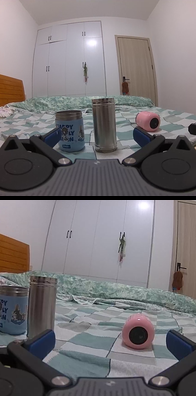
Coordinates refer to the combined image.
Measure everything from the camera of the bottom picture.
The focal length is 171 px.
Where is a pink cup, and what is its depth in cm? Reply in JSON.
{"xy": [138, 331], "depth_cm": 39.7}
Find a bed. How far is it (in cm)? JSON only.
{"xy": [88, 345], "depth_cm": 37.9}
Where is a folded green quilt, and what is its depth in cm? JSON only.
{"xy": [134, 292], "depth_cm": 120.9}
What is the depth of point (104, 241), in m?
2.470
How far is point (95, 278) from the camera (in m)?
2.490
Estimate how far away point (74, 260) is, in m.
2.565
